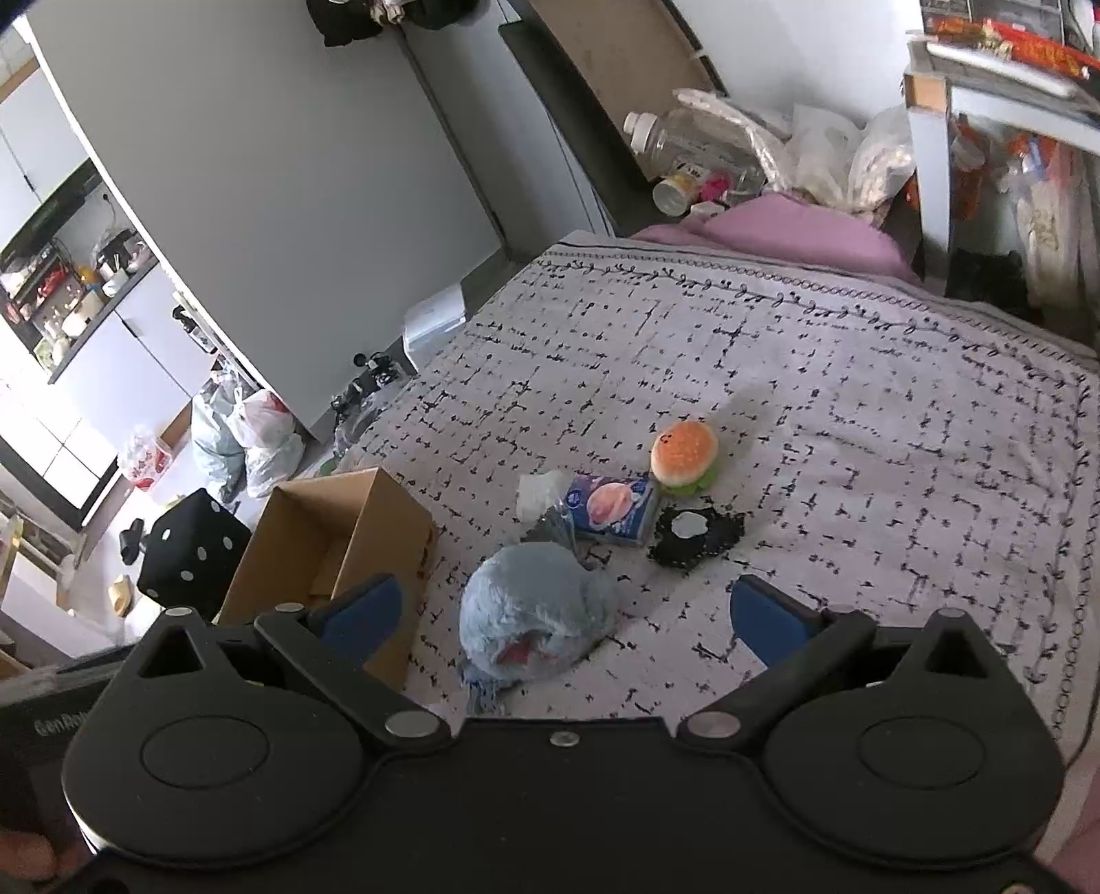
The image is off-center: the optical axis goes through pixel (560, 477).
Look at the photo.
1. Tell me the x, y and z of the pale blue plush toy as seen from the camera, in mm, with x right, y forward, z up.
[-19, 287, -94]
